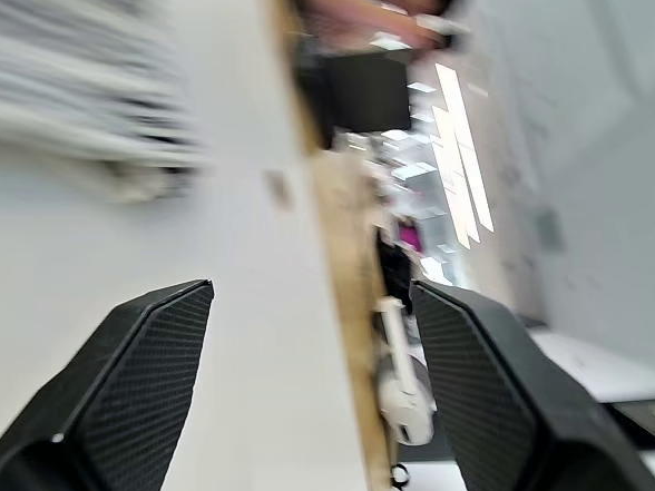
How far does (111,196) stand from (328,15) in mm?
1027

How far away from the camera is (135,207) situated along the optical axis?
0.171 meters

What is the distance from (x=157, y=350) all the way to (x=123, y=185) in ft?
0.422

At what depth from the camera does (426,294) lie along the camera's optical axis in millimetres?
91

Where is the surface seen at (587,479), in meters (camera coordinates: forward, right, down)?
(0.046, 0.037, 0.033)

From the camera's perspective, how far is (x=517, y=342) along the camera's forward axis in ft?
0.203

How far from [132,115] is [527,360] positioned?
0.658ft

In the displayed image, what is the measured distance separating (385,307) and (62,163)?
2.107ft

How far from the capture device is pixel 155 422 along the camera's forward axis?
0.067 meters

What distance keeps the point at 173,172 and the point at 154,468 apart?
169 millimetres

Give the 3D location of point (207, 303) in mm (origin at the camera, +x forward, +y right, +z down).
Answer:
(101, -37, 18)

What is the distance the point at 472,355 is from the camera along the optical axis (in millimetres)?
66

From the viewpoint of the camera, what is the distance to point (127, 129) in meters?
0.171

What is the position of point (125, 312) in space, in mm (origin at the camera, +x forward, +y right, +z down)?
(69, -42, 14)

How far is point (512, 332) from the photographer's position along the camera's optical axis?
0.064 metres

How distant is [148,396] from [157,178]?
150 millimetres

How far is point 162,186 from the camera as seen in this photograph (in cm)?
18.9

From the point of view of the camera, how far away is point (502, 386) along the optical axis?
0.057 metres
